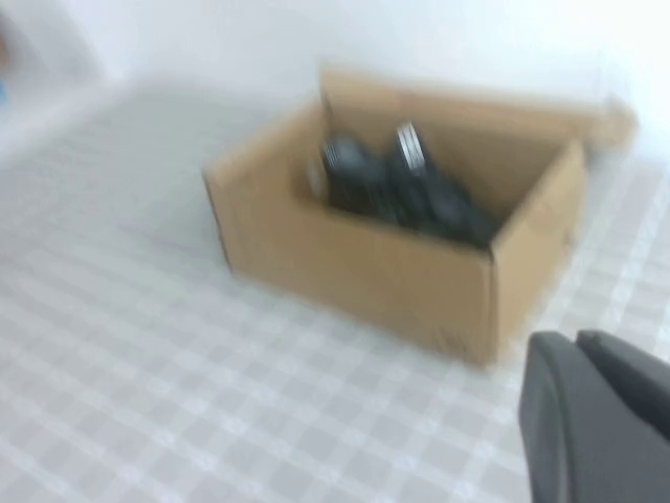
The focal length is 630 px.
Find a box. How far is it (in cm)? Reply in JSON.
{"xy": [454, 298], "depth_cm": 53.7}
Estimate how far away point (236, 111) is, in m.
1.060
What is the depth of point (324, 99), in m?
0.779
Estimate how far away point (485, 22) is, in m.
0.828
